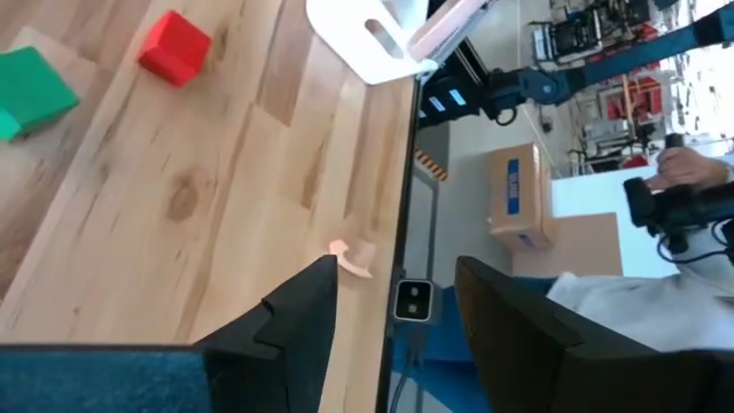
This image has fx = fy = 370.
### I need the distance between the fingertips and the red cube. In cm, please. No need to be exact.
Close to 22 cm.

### Which direction along each gripper axis, and how far, to get the fingertips on the green block? In cm, please. No need to be exact.
It's 17 cm left, 5 cm up and 9 cm forward.

